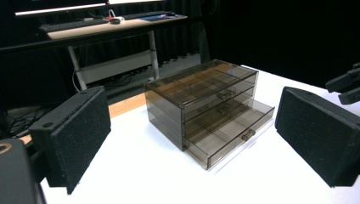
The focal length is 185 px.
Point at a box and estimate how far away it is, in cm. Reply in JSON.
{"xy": [204, 97], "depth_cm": 34.3}
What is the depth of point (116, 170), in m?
0.332
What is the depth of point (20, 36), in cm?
144.7
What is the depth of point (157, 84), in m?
0.414
